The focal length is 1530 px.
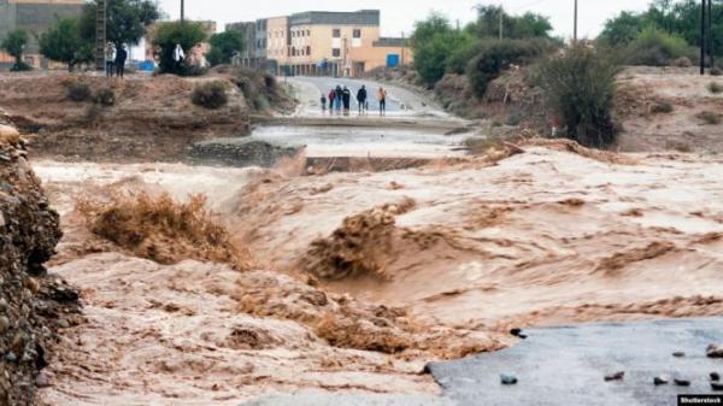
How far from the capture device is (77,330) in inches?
464

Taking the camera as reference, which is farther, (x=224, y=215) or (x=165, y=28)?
(x=165, y=28)

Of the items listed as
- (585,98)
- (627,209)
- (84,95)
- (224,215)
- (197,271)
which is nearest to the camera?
(197,271)

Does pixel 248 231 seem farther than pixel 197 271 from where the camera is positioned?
Yes

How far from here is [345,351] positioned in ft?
41.3

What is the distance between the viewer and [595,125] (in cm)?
4569

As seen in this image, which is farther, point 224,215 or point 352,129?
point 352,129

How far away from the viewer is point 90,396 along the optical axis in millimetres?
9953

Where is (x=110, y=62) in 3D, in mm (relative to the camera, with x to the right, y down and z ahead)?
(-11524, -6467, 70312)

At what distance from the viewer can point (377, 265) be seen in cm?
1994

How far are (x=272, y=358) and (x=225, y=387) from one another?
51.5 inches

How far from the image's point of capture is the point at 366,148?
40625 mm

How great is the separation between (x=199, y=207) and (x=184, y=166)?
17807 millimetres

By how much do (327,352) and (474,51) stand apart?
6414 centimetres

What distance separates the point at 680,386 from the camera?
10250mm

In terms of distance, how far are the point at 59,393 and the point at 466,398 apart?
8.75 feet

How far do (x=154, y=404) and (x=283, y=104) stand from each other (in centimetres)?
5851

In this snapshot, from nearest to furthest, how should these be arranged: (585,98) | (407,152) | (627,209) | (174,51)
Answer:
(627,209), (407,152), (585,98), (174,51)

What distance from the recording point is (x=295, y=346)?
12.6 meters

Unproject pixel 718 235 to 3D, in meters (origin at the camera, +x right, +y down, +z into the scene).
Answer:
(4.33, 0.39, 18.59)

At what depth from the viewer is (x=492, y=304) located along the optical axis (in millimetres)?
16891

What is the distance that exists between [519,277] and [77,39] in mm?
56404

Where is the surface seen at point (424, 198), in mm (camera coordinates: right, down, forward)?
(990, -75, 24000)
